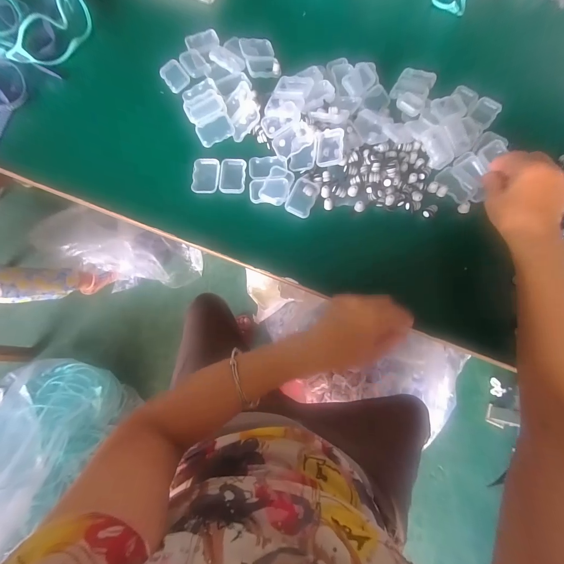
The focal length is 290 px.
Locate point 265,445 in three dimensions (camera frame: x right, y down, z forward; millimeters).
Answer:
(-22, 215, 378)

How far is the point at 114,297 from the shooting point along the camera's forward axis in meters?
1.10

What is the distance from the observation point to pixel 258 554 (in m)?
0.21

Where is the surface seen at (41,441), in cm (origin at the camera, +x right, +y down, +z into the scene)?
(-64.5, 42.8, 77.1)

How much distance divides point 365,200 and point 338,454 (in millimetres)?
363

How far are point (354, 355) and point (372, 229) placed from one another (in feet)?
0.67

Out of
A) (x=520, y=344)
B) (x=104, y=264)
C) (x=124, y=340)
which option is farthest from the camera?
(x=124, y=340)

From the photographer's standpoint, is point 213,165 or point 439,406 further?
point 439,406

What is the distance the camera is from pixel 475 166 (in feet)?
1.26

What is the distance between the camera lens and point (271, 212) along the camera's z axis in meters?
0.42

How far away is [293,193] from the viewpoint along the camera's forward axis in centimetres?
40.7

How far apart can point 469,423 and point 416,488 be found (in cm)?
27.9

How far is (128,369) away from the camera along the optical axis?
107.2 centimetres

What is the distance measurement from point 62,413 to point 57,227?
557mm

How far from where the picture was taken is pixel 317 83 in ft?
1.42

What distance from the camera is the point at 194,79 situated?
47.8cm

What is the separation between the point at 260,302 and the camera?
100.7cm

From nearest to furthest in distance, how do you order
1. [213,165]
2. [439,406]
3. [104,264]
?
[213,165] → [439,406] → [104,264]

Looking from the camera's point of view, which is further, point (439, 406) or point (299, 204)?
point (439, 406)

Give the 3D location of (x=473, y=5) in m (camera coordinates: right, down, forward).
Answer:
(0.373, -0.539, 0.560)

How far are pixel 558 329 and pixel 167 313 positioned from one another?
1.14 meters

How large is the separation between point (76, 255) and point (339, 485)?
3.152 feet

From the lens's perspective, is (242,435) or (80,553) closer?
(80,553)
